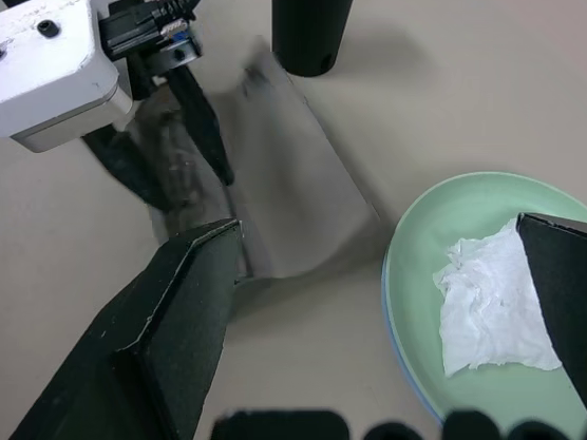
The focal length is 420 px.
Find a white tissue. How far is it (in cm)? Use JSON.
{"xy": [491, 312], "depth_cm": 25.8}
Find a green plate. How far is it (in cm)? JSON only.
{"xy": [472, 205], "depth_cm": 30.7}
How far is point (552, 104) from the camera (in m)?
0.417
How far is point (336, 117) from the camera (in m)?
0.354
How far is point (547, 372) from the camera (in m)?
0.253
